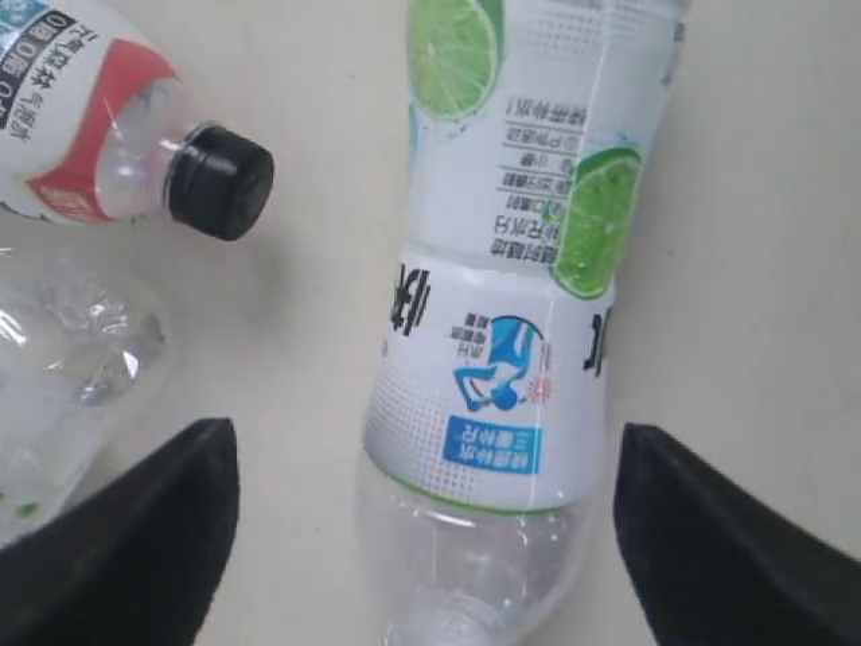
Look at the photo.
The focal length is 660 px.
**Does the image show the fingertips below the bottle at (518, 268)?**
Yes

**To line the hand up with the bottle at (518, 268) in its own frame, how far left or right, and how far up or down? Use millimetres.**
Right: 20 mm and up: 22 mm

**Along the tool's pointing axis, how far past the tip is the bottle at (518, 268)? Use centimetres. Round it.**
5 cm

